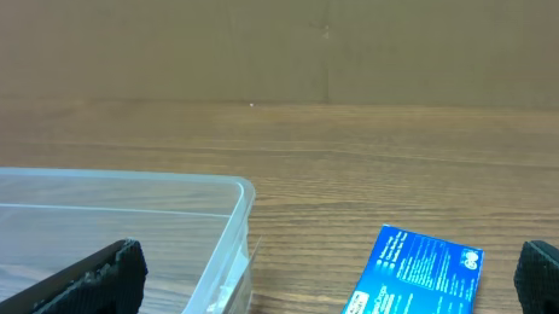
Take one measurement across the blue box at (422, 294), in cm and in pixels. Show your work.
Physical size ≈ 7.7 cm
Edges: (358, 281), (472, 304)
Size in the image = √((472 - 358)² + (304 - 281)²) = 116 px
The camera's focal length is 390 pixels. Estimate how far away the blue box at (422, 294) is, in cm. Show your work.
Depth = focal length · physical size / size in the image = 390 · 7.7 / 116 = 25.9 cm
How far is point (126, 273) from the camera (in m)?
0.088
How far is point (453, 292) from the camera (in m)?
0.269
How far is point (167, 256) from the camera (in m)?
0.321
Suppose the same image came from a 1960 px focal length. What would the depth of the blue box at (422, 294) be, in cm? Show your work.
Depth = focal length · physical size / size in the image = 1960 · 7.7 / 116 = 130.1 cm
